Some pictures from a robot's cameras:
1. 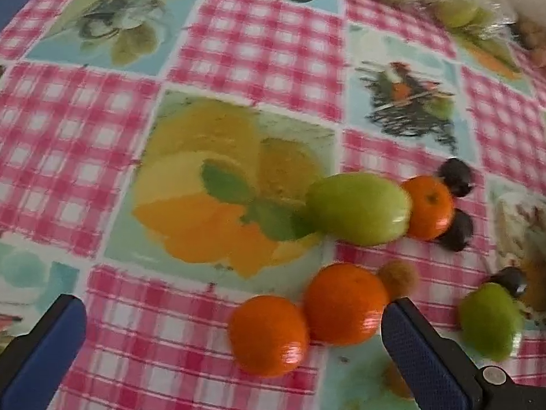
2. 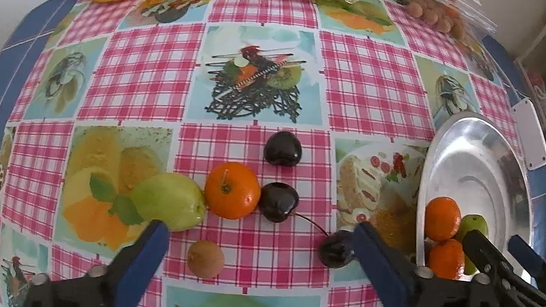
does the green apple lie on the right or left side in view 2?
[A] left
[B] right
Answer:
[A]
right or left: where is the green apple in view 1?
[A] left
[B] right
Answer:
[B]
